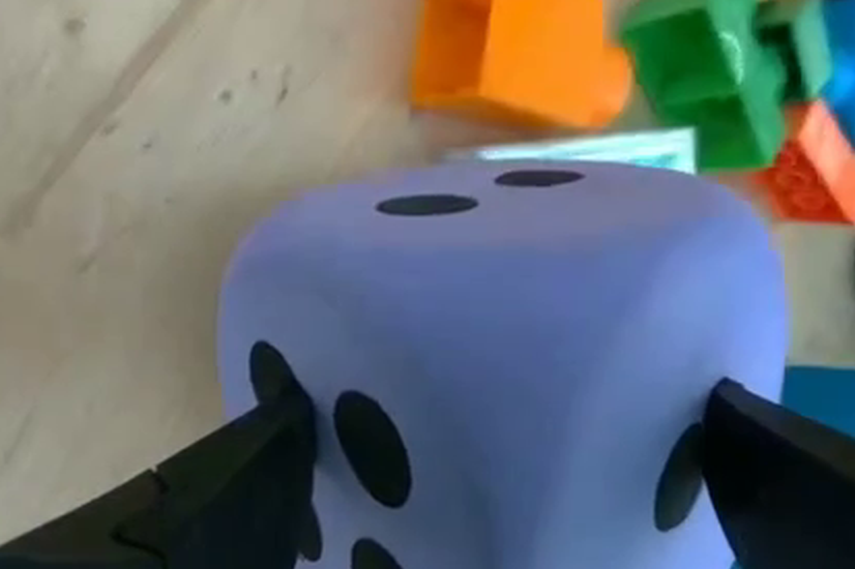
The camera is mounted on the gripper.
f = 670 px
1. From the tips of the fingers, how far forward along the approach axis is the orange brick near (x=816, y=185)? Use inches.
Approx. 6.5 in.
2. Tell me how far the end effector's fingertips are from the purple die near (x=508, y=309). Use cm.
Around 3.5 cm to the purple die near (x=508, y=309).
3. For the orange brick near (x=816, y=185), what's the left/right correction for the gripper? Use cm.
Something like 13.8 cm right.
